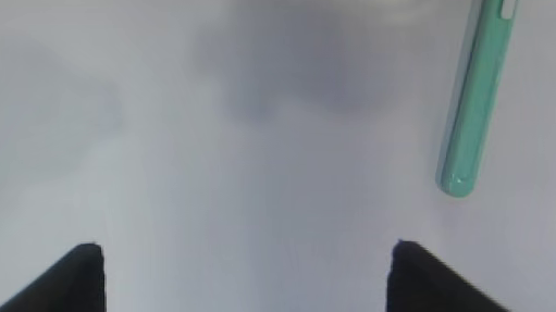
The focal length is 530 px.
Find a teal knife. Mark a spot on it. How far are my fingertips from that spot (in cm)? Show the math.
Where the fingertips would meet: at (249, 297), depth ≈ 12.0 cm
Teal knife: at (479, 82), depth ≈ 27.0 cm
Forward = object depth - fingertip depth = 27.0 - 12.0 = 15.0 cm
Right of the fingertips ≈ 11.8 cm
Down from the fingertips ≈ -6.4 cm
Distance = √(forward² + right² + down²) = √(15.0² + 11.8² + (-6.4)²) = 20.1 cm
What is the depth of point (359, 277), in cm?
27.2
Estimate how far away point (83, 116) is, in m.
0.256
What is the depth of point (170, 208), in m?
0.261
